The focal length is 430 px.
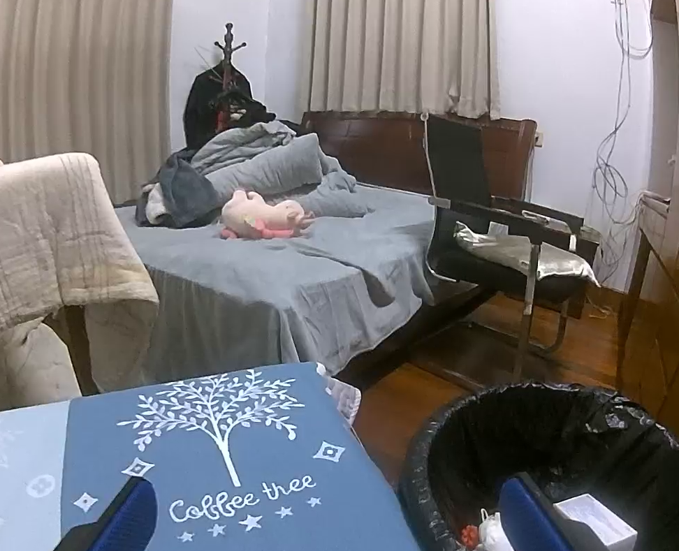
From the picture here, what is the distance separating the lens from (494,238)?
151.5 cm

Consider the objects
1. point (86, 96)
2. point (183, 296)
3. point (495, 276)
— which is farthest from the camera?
point (86, 96)

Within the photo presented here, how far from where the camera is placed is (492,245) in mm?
1428

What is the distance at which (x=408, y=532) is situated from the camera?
0.297m

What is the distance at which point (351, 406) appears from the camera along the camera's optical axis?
596mm

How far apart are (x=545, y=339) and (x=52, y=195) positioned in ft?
6.344

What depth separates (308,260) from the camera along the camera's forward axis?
1141 mm

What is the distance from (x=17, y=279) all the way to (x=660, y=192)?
2713 millimetres

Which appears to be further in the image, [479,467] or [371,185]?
[371,185]

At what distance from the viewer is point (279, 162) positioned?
1755 millimetres

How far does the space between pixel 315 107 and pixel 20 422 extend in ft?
10.290

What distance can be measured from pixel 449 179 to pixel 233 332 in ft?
3.018

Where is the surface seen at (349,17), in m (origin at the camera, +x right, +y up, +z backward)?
(0.086, 1.952, -2.781)

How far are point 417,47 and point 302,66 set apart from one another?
39.36 inches

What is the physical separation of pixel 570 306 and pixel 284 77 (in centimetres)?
272.9

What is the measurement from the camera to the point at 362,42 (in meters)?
2.795

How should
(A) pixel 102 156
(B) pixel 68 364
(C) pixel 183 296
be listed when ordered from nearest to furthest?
(C) pixel 183 296, (B) pixel 68 364, (A) pixel 102 156

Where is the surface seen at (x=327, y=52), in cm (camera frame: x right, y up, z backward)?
(-7.5, 172.6, -297.3)

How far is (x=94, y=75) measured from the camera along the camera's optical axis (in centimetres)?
220.6

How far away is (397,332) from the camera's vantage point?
1459 millimetres

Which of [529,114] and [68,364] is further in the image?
[529,114]

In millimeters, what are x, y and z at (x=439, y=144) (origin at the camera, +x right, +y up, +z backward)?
(349, 470, -1440)

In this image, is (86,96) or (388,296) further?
(86,96)
